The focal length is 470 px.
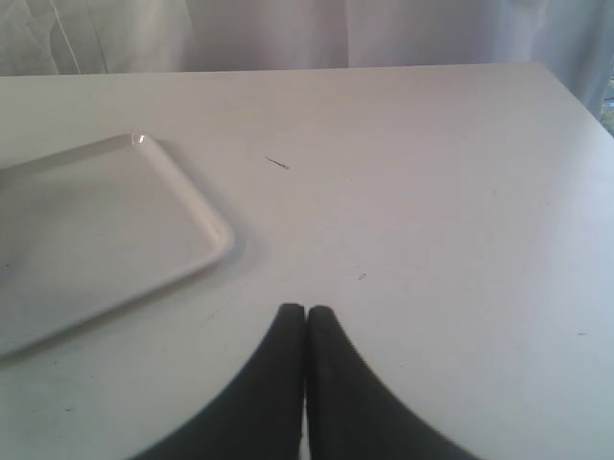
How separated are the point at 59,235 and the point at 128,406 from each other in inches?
8.13

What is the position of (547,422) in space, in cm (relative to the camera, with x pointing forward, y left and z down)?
(25.5, -12.9, 11.3)

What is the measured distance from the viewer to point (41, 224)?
1.460 ft

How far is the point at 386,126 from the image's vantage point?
540mm

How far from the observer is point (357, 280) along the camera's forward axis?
0.352 m

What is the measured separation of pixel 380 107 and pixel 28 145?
434mm

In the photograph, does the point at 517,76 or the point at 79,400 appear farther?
the point at 517,76

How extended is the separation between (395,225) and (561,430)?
18.9cm

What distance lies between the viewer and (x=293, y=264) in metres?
0.373

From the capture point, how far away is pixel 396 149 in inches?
19.56

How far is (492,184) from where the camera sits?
0.430 metres

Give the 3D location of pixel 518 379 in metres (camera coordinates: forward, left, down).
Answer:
(0.276, -0.123, 0.098)

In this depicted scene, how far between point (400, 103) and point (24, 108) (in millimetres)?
530

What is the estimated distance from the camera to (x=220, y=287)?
361mm

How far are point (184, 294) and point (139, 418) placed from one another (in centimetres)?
9.7

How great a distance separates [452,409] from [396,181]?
0.231 m

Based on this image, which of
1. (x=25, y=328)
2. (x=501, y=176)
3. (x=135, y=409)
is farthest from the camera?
(x=501, y=176)

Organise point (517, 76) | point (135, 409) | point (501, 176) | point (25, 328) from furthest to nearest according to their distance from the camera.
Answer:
point (517, 76)
point (501, 176)
point (25, 328)
point (135, 409)

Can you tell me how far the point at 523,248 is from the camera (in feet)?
1.183

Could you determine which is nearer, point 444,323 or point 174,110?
point 444,323

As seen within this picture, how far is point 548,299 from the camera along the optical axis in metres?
0.320

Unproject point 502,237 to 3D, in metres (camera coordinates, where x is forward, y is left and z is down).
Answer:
(0.374, -0.154, 0.021)

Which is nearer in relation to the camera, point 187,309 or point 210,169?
point 187,309
